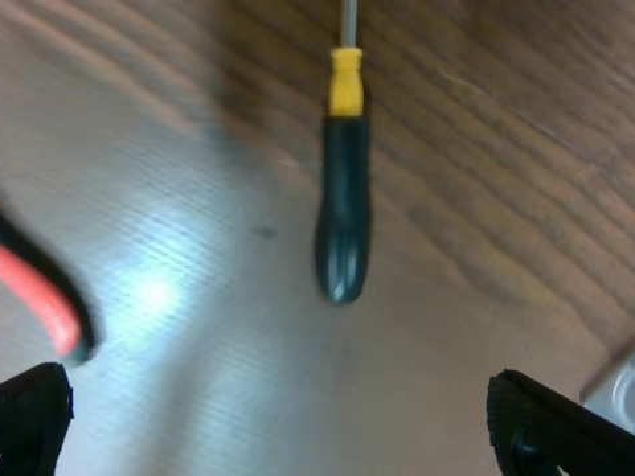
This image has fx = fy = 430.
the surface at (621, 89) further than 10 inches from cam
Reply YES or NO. NO
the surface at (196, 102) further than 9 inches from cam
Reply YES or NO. NO
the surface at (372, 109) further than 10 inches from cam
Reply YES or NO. NO
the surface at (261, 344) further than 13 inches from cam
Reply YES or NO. NO
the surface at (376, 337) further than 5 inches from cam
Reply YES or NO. YES
